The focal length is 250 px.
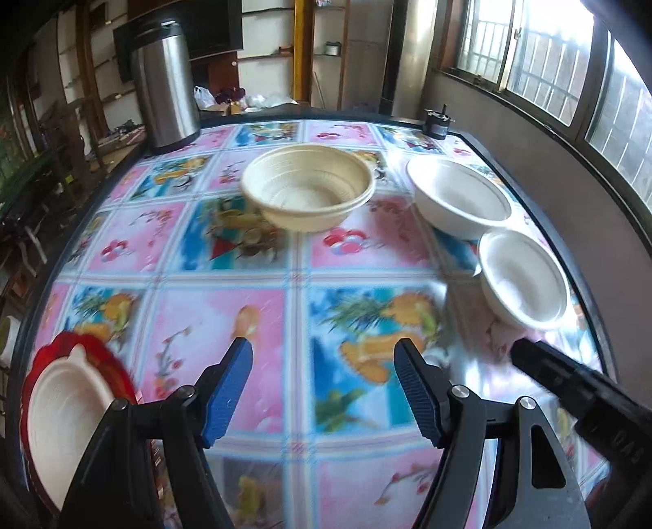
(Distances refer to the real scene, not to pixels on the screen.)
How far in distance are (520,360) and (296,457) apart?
6.06 inches

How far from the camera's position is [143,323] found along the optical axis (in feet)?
0.626

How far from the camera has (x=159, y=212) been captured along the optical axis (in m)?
0.284

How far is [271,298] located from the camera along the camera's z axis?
0.215 m

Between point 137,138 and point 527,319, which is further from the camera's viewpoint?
point 137,138

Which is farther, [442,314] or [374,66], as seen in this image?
[374,66]

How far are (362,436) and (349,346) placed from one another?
72mm

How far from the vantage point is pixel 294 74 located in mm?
1595

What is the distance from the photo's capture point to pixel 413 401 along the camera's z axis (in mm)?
86

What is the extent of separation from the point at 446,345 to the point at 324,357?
0.107 meters

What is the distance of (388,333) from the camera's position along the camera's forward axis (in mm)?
200

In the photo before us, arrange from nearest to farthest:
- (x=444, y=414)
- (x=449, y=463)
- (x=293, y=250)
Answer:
(x=449, y=463)
(x=444, y=414)
(x=293, y=250)

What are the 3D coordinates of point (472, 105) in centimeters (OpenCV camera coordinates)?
(95.5, -110.2, 112.7)

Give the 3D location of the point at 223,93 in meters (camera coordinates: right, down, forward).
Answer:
(-0.858, -1.574, 1.616)

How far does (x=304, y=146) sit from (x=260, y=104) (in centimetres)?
191.6

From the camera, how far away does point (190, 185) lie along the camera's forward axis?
32.1 cm

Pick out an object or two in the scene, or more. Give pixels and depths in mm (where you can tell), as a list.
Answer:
- patterned tablecloth (228, 325): 198 mm
- cream shallow bowl (61, 410)
- small white bowl (523, 280): 225 mm

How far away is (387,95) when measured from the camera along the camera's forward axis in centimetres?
151.7
